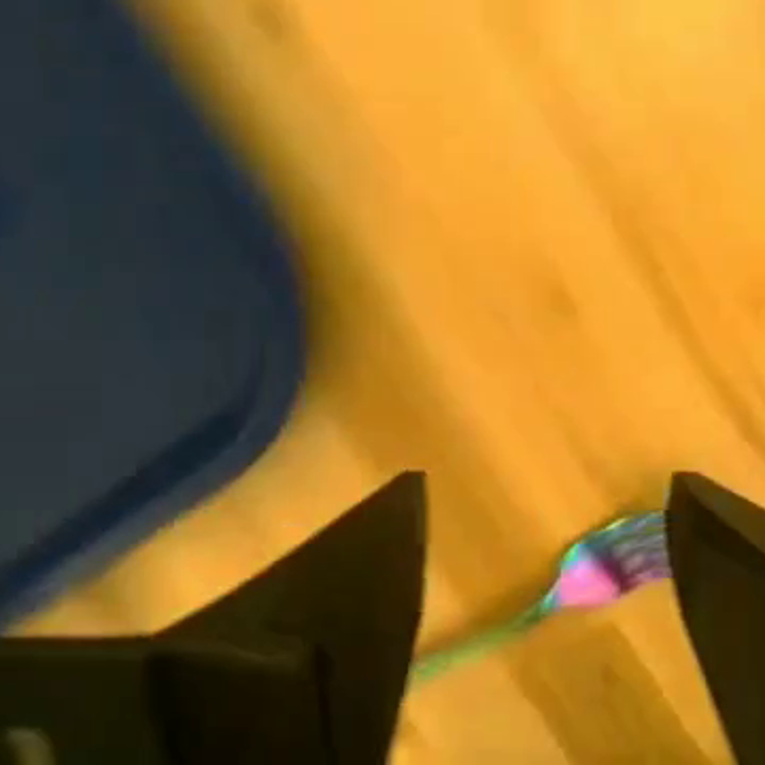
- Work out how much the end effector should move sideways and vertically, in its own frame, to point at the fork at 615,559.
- 34 millimetres right, then 81 millimetres down.
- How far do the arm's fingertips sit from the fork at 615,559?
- ~135 millimetres.
